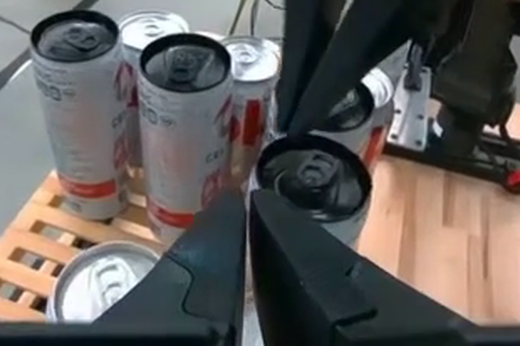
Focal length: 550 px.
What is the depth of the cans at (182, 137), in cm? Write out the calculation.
True size ≈ 5.6 cm
Edges: (141, 137), (230, 137)
Size in pixels = 230 − 141 = 89 px
Distance = focal length × true size ÷ size in pixels = 550 × 5.6 ÷ 89 = 34.6 cm
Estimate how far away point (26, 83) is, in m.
2.111
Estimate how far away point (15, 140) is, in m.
1.880
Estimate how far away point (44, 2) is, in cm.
256.5
